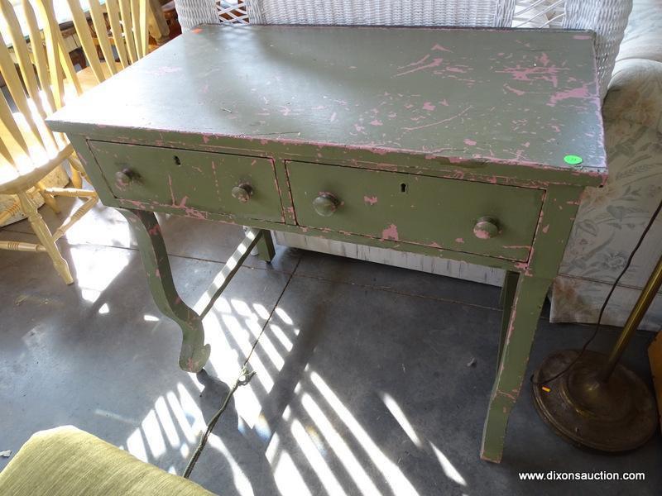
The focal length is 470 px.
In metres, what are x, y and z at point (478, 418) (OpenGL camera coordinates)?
(0.37, -0.43, -1.19)

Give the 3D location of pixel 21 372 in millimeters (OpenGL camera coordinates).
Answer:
(-917, -369, -1396)

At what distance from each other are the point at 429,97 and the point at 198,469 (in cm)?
99

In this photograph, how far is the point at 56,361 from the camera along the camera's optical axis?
1417 millimetres

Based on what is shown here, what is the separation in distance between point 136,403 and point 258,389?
34 cm

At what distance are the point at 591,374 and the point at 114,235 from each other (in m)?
1.72

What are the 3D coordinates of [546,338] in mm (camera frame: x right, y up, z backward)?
(618, -260, -1351)

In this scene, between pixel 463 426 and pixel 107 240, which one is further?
pixel 107 240

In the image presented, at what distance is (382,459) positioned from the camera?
1.13 m

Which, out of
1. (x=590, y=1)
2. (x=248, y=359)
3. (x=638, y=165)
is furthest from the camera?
(x=248, y=359)

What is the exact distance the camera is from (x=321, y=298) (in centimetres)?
153

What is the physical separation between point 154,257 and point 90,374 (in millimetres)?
560

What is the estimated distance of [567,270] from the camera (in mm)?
1280

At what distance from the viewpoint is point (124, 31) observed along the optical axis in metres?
1.48

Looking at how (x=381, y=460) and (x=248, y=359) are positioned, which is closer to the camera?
(x=381, y=460)

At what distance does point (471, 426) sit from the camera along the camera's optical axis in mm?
1172

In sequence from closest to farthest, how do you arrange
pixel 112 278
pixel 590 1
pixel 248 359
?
pixel 590 1 → pixel 248 359 → pixel 112 278

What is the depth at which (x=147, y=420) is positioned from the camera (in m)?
1.25

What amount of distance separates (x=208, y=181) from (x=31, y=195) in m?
1.14

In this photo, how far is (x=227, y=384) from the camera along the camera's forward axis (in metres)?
1.32

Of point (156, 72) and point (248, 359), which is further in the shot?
point (248, 359)

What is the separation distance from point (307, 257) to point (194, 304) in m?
0.42

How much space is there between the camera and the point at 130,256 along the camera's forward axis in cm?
179
